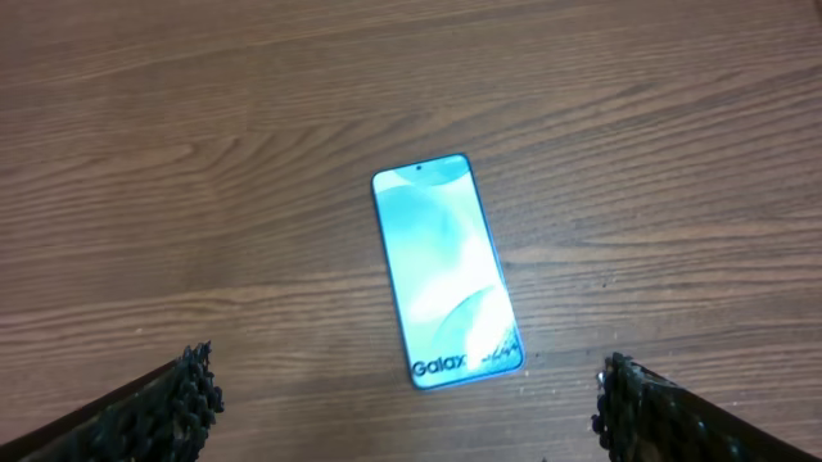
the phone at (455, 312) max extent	15.7 centimeters
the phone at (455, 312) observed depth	28.1 centimeters
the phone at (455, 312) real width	7.4 centimeters
